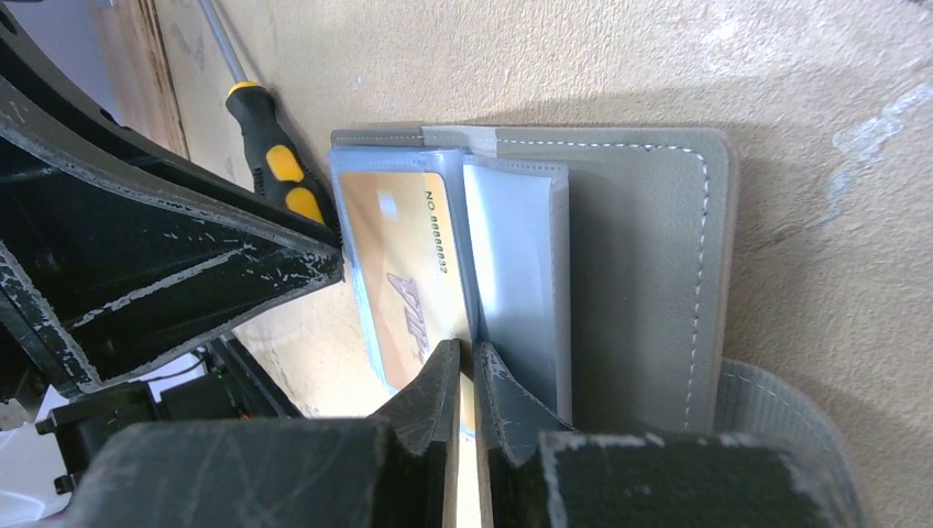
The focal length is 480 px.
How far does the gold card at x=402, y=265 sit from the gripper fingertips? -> roughly 35 millimetres
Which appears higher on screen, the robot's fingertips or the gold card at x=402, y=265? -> the gold card at x=402, y=265
